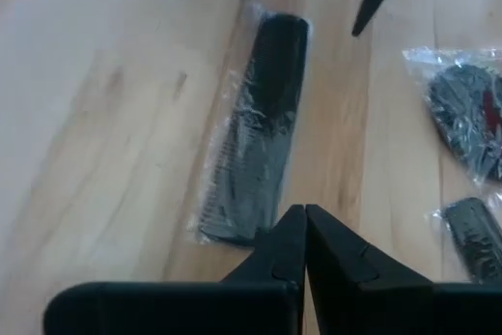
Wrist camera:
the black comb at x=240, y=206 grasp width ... 2.9 cm
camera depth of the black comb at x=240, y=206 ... 12.9 cm
